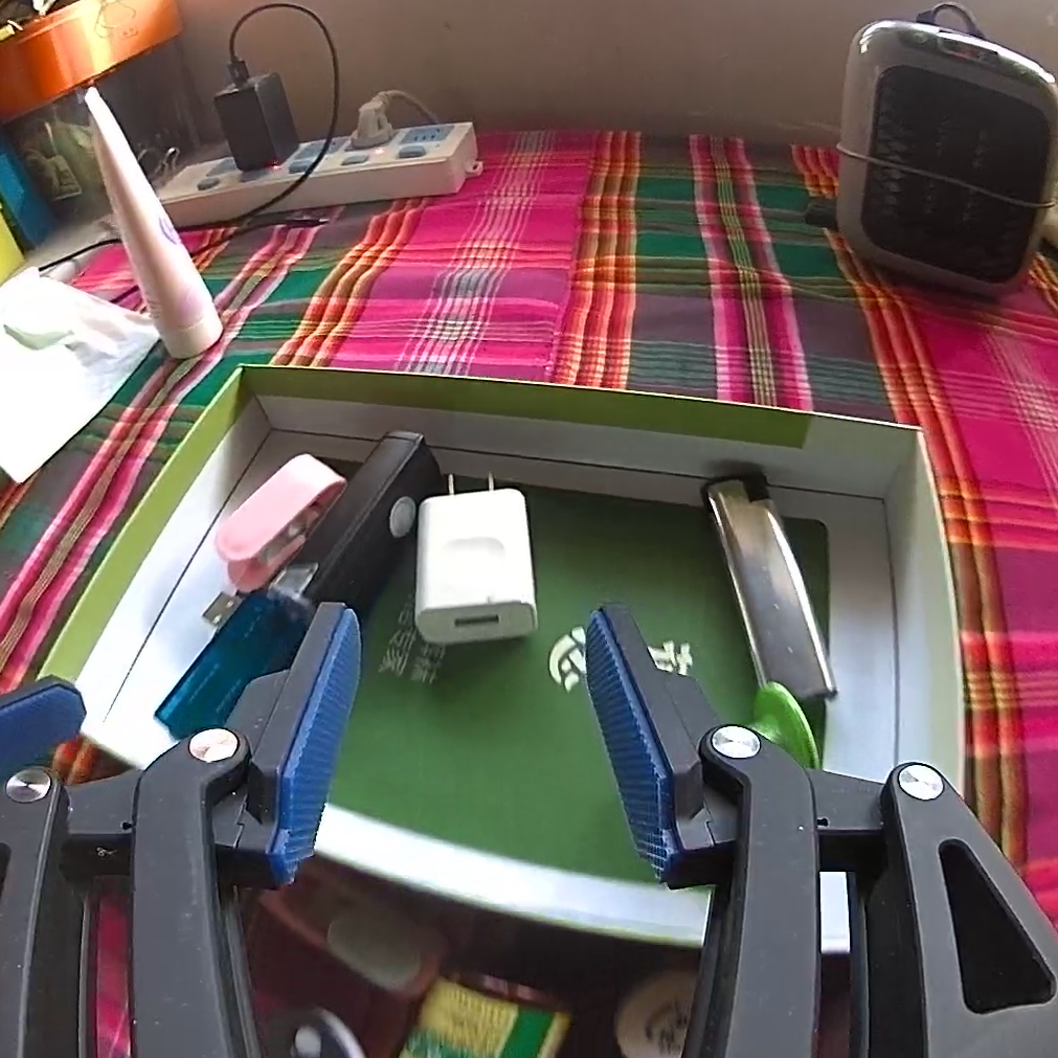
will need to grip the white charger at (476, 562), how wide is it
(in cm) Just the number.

3.3

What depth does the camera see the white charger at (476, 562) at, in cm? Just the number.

17.7

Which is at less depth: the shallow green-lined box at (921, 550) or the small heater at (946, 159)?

shallow green-lined box

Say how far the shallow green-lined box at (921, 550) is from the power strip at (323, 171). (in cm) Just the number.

40.4

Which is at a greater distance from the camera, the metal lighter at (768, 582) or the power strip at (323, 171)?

power strip

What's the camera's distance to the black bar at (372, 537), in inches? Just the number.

7.4

